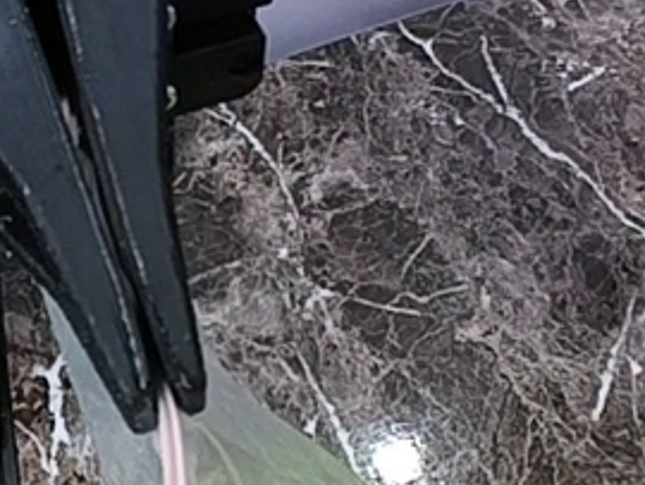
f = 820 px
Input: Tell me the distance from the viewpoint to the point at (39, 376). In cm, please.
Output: 49 centimeters.
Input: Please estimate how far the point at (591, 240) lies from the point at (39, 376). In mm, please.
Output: 358 millimeters.
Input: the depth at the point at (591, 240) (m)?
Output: 0.50 meters.
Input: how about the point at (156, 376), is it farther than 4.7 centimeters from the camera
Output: Yes.
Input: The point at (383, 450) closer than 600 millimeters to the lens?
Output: Yes.
